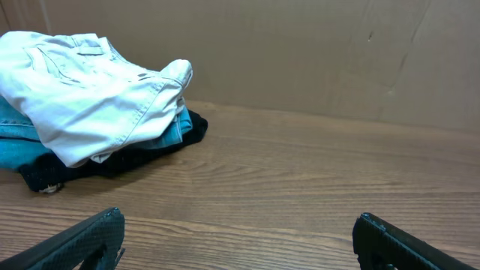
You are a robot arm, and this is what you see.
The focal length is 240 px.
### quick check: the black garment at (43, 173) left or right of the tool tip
Left

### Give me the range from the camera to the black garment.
29.7 centimetres

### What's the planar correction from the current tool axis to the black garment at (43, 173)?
Left by 24.3 centimetres, then down by 10.0 centimetres

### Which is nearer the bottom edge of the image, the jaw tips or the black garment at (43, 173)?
The jaw tips

